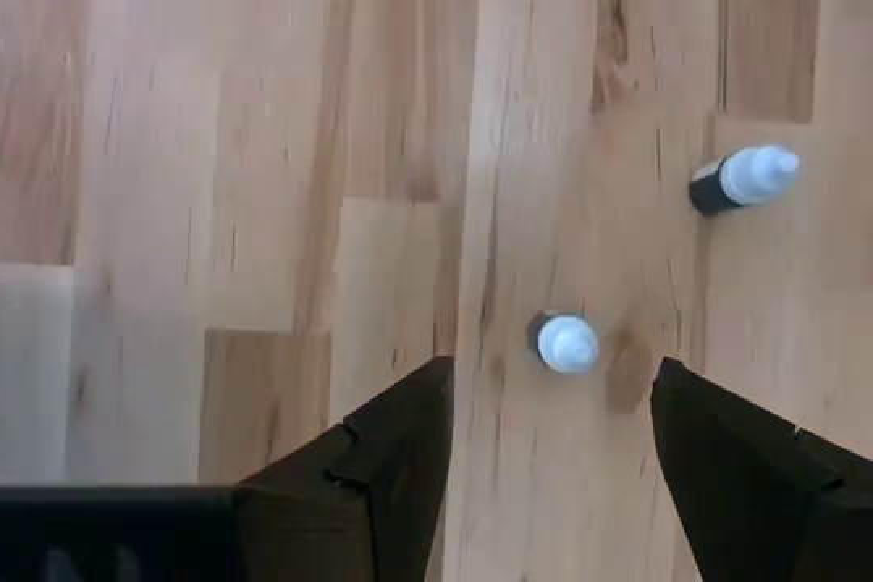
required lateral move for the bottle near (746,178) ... Right.
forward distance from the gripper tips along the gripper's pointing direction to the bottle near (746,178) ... 7.2 cm.
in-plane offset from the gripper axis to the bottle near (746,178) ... Right: 6.3 cm, up: 3.4 cm.
